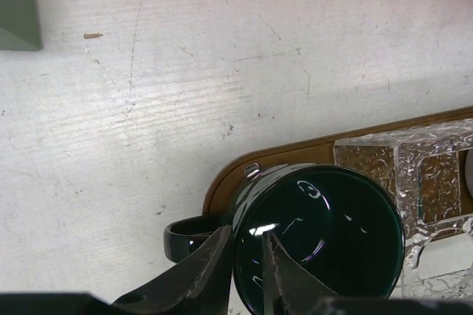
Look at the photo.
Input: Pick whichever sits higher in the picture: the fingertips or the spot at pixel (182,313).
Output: In the picture, the fingertips appear higher than the spot at pixel (182,313).
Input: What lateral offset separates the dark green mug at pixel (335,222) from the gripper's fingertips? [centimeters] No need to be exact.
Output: Laterally, the dark green mug at pixel (335,222) lies away from the gripper tips by 5 centimeters right.
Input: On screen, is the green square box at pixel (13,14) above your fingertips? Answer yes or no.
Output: Yes.
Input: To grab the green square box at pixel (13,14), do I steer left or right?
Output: Relative to the gripper, the green square box at pixel (13,14) is on the left.
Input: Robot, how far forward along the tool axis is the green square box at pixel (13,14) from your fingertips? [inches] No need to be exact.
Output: The approach depth from the fingertips to the green square box at pixel (13,14) is about 5 inches.
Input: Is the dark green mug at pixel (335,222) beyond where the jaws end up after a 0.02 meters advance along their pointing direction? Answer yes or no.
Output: Yes
